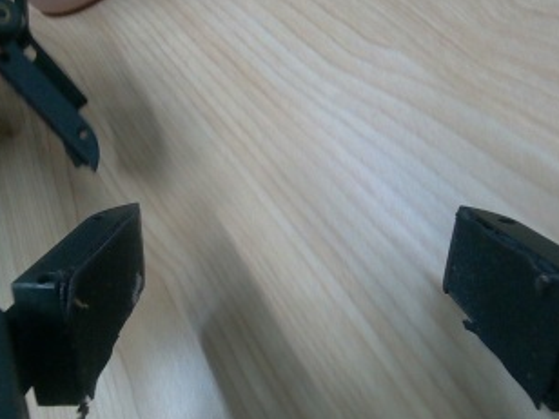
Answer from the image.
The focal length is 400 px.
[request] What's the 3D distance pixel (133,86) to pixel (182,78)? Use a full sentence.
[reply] Pixel (182,78) lies at a distance from pixel (133,86) of about 2.4 centimeters.
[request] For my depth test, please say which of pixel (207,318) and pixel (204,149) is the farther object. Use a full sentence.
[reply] Measured from the camera, the farther of pixel (207,318) and pixel (204,149) is pixel (204,149).
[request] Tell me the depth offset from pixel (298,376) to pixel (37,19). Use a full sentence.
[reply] Relative to pixel (298,376), pixel (37,19) is further back by 11.1 centimeters.
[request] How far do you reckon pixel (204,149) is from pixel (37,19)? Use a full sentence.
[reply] As the crow flies, pixel (204,149) to pixel (37,19) is 15.6 centimeters.
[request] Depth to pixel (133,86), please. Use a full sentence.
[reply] The range from the camera to pixel (133,86) is 17.5 centimeters.
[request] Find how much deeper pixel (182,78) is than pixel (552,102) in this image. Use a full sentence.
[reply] The depth gap between pixel (552,102) and the farther pixel (182,78) is 3.7 centimeters.
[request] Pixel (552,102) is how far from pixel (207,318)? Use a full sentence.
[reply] The Euclidean distance from pixel (207,318) to pixel (552,102) measures 13.1 centimeters.
